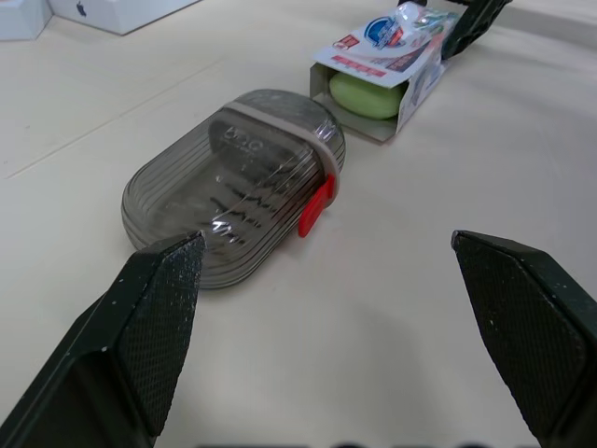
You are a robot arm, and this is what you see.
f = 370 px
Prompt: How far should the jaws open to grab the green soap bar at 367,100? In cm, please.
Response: 2.1 cm.

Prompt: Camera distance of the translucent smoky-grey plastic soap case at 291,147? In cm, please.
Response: 16.3 cm.

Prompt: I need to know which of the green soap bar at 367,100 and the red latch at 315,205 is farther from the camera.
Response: The green soap bar.

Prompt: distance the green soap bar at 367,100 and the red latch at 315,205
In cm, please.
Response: 10.6 cm.

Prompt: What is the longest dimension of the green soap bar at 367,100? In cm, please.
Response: 4.6 cm.

